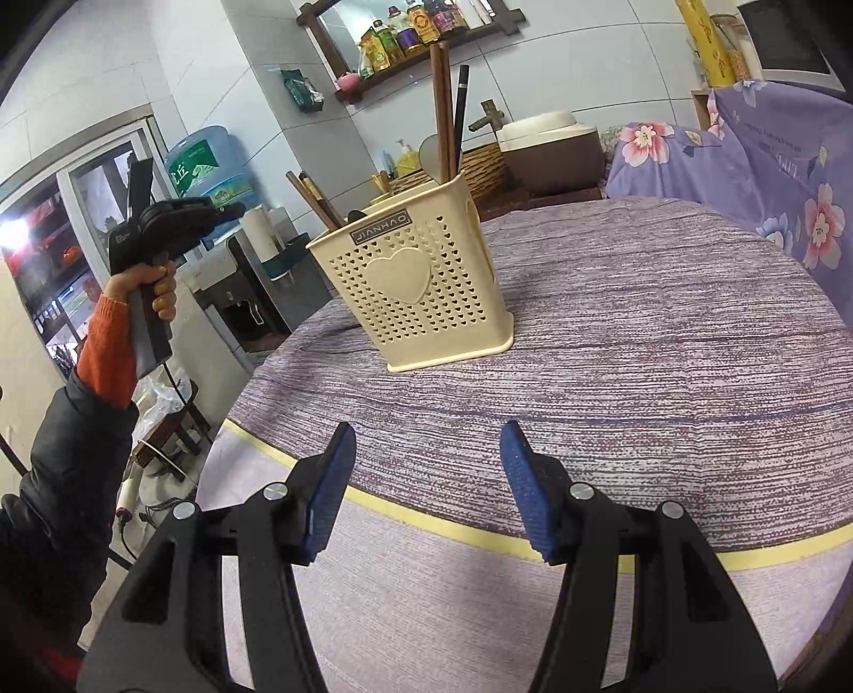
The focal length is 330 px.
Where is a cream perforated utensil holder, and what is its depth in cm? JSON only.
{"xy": [413, 270], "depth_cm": 25.7}
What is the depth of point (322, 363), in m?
0.419
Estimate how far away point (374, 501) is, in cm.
21.3
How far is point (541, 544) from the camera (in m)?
0.069
